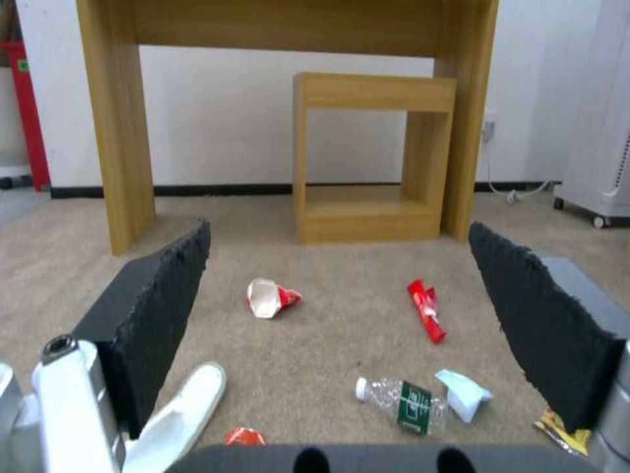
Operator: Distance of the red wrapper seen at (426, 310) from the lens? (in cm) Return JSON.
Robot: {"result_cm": 85.4}
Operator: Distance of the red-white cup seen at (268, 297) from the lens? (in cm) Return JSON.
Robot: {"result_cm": 85.7}
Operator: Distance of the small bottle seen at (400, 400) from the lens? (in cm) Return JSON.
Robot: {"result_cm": 57.0}
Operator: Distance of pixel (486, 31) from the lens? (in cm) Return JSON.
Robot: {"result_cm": 111.2}
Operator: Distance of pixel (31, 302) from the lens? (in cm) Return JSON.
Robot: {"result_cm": 87.7}
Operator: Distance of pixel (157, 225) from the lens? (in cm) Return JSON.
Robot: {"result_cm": 137.3}
